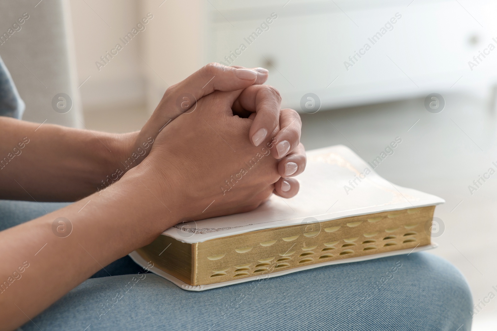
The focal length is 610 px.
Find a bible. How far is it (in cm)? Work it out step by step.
Location: (298, 227)
Edges: (139, 264), (443, 200)
Apparent size = √((443 - 139)² + (264 - 200)²) = 311 px
Real size ≈ 22.0 cm
Depth = focal length × real size / apparent size = 610 × 22.0 / 311 = 43.2 cm
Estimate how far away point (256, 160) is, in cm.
43.0
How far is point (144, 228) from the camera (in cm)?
40.2
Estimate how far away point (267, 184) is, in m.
0.441
